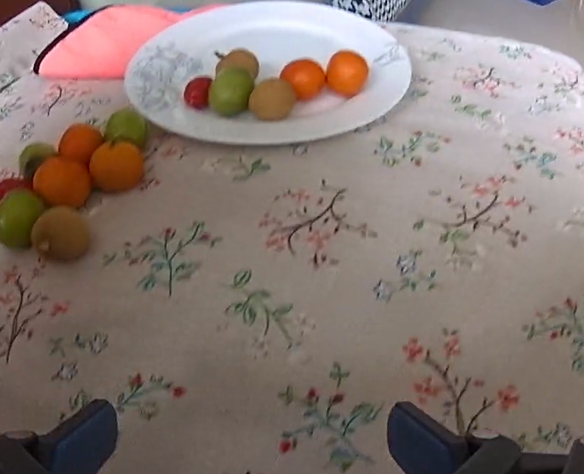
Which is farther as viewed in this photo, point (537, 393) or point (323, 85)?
point (323, 85)

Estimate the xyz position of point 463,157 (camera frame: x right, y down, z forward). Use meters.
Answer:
(0.105, -0.050, 0.291)

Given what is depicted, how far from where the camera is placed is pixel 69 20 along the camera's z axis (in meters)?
0.503

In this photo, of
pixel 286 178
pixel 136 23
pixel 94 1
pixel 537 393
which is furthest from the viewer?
pixel 94 1

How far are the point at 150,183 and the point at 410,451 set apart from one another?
219 millimetres

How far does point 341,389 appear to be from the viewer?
0.621 ft

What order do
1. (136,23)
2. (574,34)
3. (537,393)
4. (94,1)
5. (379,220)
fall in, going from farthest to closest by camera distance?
(574,34) > (94,1) > (136,23) > (379,220) > (537,393)

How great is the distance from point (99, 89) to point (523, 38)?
1.294 metres

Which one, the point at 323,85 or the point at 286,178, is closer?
the point at 286,178

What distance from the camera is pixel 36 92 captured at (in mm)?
383

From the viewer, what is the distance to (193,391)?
18.8 cm

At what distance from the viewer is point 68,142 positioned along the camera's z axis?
27.4cm

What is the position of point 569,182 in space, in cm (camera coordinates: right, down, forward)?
(17.7, -3.9, 28.0)

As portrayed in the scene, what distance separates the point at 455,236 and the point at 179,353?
14.6 centimetres

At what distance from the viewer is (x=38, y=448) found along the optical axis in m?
0.082

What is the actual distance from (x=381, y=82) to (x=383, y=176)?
0.089m

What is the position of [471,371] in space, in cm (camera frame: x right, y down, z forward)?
(7.7, 5.5, 19.4)

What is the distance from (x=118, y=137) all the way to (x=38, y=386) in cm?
15.5

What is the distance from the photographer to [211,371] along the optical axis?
19.4cm

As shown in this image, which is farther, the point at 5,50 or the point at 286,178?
the point at 5,50

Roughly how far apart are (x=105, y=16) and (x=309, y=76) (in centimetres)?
22.7

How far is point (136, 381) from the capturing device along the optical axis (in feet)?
0.624

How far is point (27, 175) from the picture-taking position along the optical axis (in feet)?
0.868
